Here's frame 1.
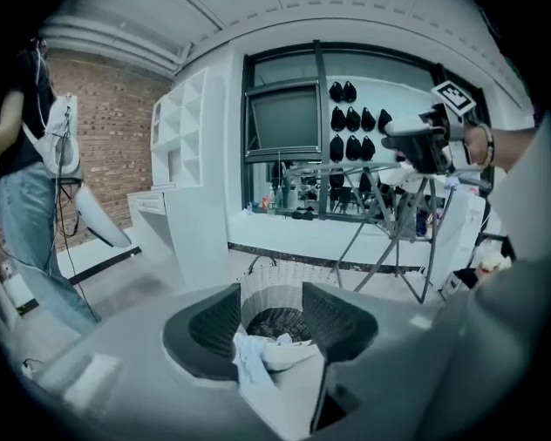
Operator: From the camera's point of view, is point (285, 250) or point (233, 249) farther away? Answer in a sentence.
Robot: Point (233, 249) is the farther one.
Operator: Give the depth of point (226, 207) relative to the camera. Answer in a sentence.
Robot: It's about 1.36 metres away.
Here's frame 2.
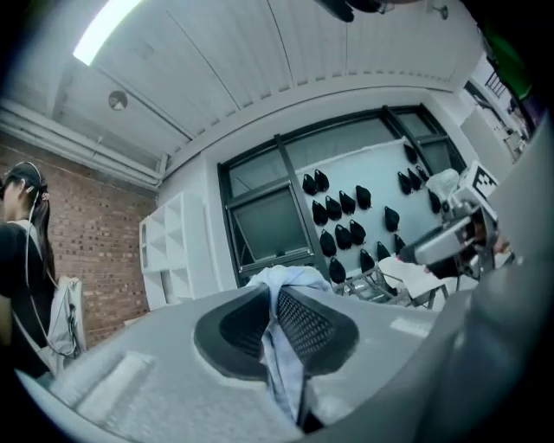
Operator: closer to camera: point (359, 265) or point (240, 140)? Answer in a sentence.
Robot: I'd say point (359, 265).
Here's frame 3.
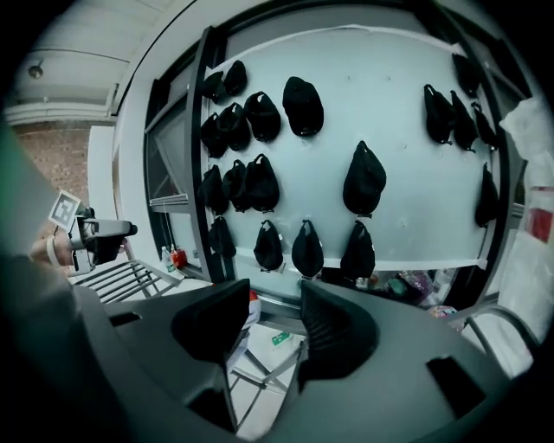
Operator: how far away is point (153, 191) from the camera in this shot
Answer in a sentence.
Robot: That's 1.09 metres.
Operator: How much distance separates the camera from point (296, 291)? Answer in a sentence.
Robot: It's roughly 0.70 metres from the lens.
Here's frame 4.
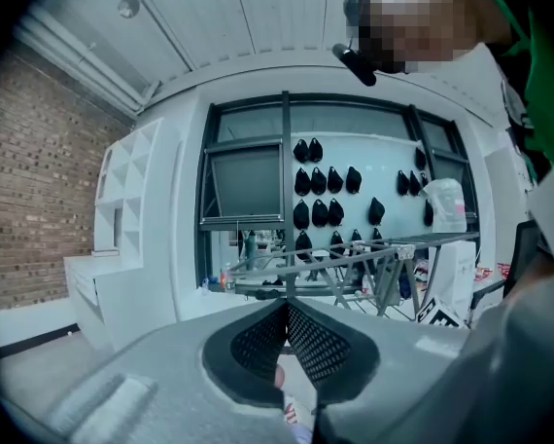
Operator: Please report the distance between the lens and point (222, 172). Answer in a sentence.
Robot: It's roughly 1.62 metres from the lens.
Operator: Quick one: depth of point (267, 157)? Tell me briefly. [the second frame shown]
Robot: Somewhere near 1.77 metres.
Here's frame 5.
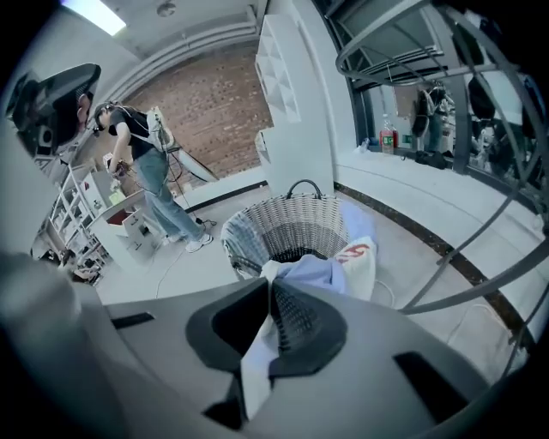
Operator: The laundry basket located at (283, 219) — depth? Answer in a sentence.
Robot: Its depth is about 0.58 metres.
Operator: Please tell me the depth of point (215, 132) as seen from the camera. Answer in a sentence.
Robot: I'd estimate 1.77 metres.
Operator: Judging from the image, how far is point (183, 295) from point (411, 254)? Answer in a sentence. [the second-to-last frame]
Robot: It's about 1.63 metres.
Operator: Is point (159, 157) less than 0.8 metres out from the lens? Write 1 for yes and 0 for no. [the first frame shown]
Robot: 0
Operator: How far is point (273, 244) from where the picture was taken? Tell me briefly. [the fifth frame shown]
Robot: Roughly 0.62 metres.
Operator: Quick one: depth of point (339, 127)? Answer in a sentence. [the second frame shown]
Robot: The camera is 1.53 metres from point (339, 127).
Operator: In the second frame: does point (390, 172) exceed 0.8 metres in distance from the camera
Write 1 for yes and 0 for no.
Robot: 1
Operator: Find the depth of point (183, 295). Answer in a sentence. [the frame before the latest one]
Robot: It's roughly 1.14 metres from the lens.
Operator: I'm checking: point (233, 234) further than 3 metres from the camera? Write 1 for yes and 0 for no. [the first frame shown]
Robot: 0
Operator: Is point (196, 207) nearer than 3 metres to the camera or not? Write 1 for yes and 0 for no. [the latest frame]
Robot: 1
